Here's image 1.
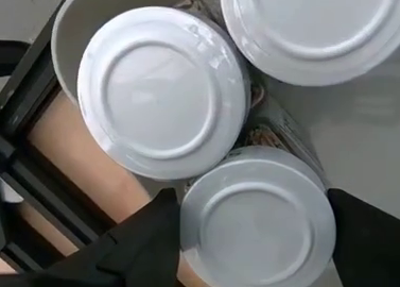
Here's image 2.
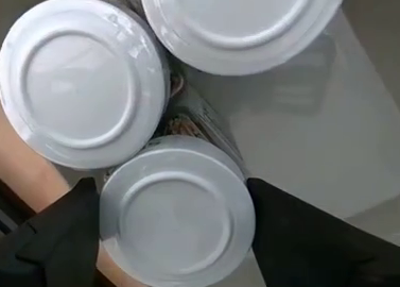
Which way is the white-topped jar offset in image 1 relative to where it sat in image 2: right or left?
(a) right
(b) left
(a)

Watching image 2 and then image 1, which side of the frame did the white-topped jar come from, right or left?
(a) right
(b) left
(b)

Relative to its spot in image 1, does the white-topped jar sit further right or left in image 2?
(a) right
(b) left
(b)

